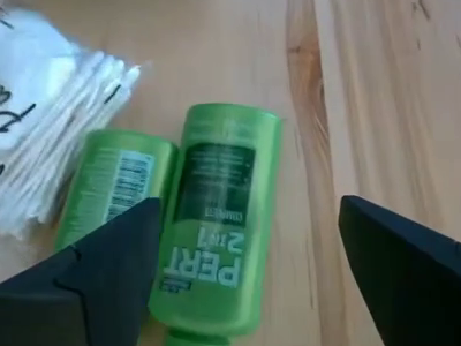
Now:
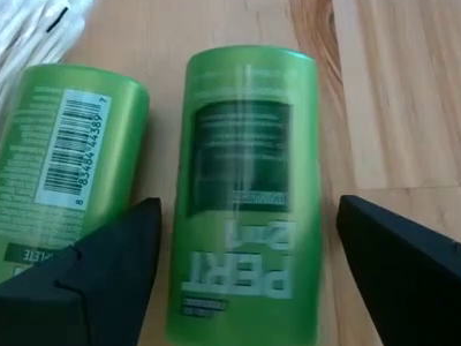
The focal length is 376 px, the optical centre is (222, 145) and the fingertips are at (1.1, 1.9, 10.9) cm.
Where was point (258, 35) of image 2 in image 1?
[263, 101]
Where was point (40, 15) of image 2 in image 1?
[100, 90]
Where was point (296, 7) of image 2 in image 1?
[294, 80]
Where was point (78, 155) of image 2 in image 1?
[131, 199]
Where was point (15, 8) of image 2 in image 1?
[82, 85]
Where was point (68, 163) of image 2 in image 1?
[123, 205]
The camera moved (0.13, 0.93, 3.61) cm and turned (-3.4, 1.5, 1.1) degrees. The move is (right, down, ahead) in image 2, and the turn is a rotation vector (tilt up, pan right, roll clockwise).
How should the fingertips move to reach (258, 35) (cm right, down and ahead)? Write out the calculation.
In image 1: (263, 101)
Lens distortion: small
Without the rotation = (263, 101) rotated by (3.4, -1.5, -1.1) degrees = (252, 78)
Disparity in y = 78 - 35 = 43 px
Pixels from centre = 78 - 145 = -67 px
Depth = (focal length * move down - pixels from centre * move ahead) / disparity = (376 * 0.93 - (-67) * 3.61) / 43 = (349.68 - (-241.87)) / 43 = 591.55 / 43 = 13.8 cm
Right of the camera = (x - centre x) * depth / focal length = (258 - 222) * 13.8 / 376 = 1.3 cm
Down from the camera = (y - centre y) * depth / focal length = (35 - 145) * 13.8 / 376 = -4.0 cm
From the fingertips = (right, down, depth) - fingertips = (1.3, -4.0, 13.8) - (1.1, 1.9, 10.9) = (0.2, -5.9, 2.9) cm
Between the fingers? no
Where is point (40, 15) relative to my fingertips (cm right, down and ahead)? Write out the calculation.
In image 1: (100, 90)
Lens distortion: small
Without the rotation = (100, 90) rotated by (3.4, -1.5, -1.1) degrees = (86, 69)
Disparity in y = 69 - 15 = 54 px
Pixels from centre = 69 - 145 = -76 px
Depth = (focal length * move down - pixels from centre * move ahead) / disparity = (376 * 0.93 - (-76) * 3.61) / 54 = (349.68 - (-274.36)) / 54 = 624.04 / 54 = 11.6 cm
Right of the camera = (x - centre x) * depth / focal length = (40 - 222) * 11.6 / 376 = -5.6 cm
Down from the camera = (y - centre y) * depth / focal length = (15 - 145) * 11.6 / 376 = -4.0 cm
From the fingertips = (right, down, depth) - fingertips = (-5.6, -4.0, 11.6) - (1.1, 1.9, 10.9) = (-6.7, -5.9, 0.7) cm
Between the fingers? no
